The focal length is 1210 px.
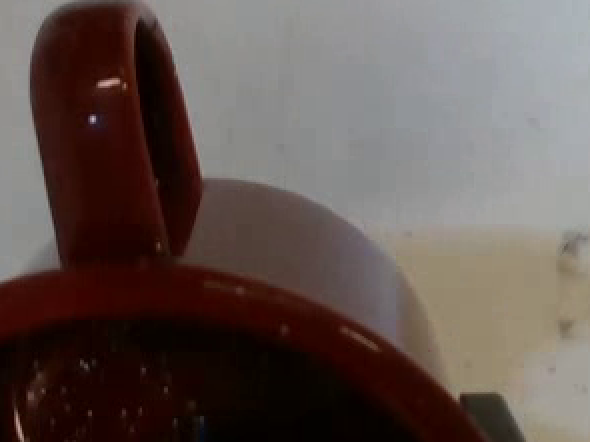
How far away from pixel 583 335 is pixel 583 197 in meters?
0.030

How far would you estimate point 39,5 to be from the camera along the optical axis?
0.279m

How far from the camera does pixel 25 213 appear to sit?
0.927 ft

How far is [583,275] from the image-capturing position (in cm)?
26.7

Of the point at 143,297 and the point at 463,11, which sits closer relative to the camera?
the point at 143,297

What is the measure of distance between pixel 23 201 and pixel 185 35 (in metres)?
0.055

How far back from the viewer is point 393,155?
0.271m

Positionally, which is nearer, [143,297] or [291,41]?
[143,297]

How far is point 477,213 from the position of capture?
0.884 ft

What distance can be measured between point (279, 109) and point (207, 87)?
0.057ft

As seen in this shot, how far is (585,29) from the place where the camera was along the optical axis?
0.264 metres

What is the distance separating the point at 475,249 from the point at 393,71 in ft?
0.142

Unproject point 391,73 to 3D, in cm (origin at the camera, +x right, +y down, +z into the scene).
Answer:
(2.1, -3.3, 27.0)

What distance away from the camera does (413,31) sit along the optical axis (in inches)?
10.57

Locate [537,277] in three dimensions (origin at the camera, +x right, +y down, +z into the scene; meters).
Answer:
(0.053, 0.012, 0.268)

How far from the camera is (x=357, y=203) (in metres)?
0.272

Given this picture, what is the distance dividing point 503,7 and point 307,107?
0.047 meters

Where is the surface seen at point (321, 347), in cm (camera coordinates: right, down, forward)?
(0.3, 1.3, 12.6)

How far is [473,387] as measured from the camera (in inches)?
10.68
